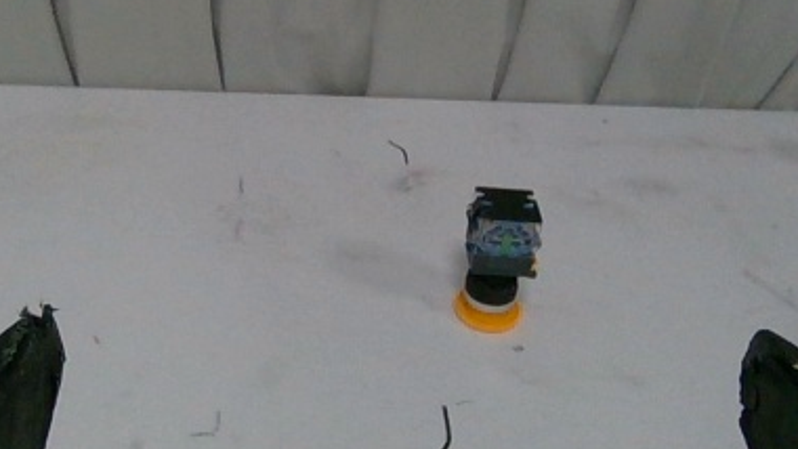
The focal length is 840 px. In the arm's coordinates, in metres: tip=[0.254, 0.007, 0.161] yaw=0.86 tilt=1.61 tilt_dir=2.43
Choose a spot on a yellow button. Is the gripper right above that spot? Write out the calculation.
Yellow button: at (500, 263)
Going straight down, the gripper lands: below the image
Offset right in the image ≈ 0.099 m
Offset up in the image ≈ 0.290 m
Image right, in the arm's axes = (cos(yaw), sin(yaw)) = (cos(0.86), sin(0.86)) = (0.652, 0.758)
Image up, in the arm's axes = (-sin(yaw), cos(yaw)) = (-0.758, 0.652)
Move = offset right · image right + offset up · image up = 0.099 · (0.652, 0.758) + 0.290 · (-0.758, 0.652) = (-0.155, 0.264) m
Target = tip + move = (0.254, 0.007) + (-0.155, 0.264) = (0.099, 0.271) m
Distance to move = √((-0.155)² + 0.264²) = 0.306 m
Lined up (within 0.02 m)? 0.306 ≥ 0.02, so no
